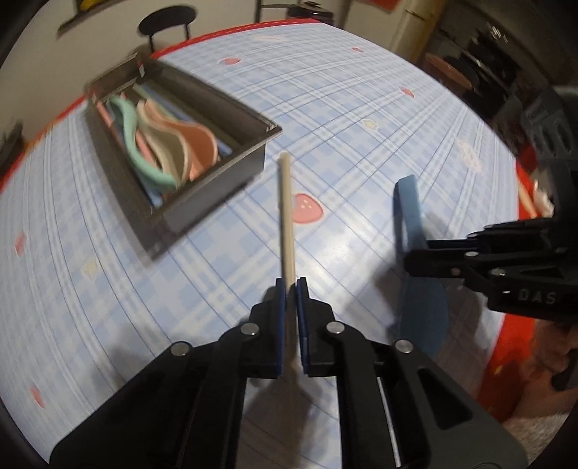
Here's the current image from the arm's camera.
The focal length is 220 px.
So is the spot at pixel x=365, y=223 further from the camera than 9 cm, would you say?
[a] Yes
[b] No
[a] Yes
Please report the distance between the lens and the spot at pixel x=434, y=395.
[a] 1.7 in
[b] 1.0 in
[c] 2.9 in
[a] 1.7 in
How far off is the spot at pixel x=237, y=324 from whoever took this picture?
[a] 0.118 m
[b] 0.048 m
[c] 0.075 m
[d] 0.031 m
[a] 0.118 m
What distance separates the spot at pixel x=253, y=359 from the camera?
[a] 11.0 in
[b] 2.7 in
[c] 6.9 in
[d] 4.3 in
[b] 2.7 in
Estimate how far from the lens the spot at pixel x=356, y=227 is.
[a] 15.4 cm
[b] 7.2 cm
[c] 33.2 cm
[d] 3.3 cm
[a] 15.4 cm
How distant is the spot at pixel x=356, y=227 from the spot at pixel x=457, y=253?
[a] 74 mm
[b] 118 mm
[a] 74 mm
